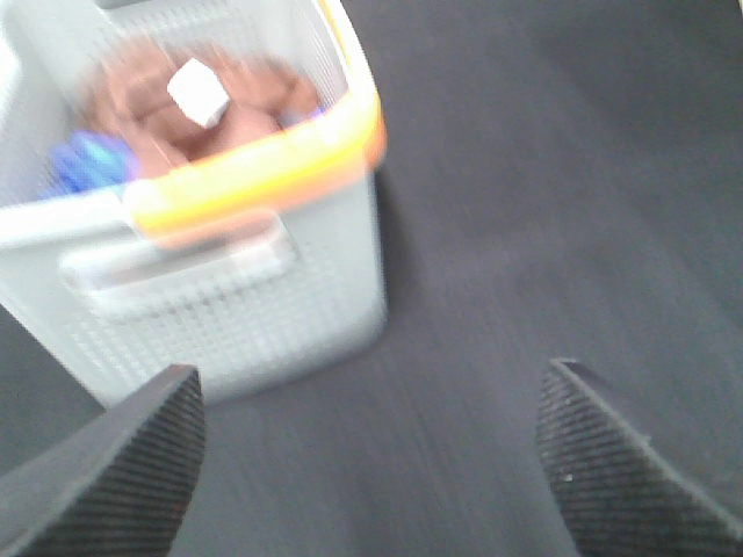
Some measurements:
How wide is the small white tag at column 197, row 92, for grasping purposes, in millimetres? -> Roughly 52 millimetres.
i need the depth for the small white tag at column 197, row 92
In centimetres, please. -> Close to 45.5 centimetres.
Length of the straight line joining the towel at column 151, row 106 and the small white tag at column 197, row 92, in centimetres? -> They're about 4.7 centimetres apart.
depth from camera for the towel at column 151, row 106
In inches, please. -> I'd estimate 18.6 inches.
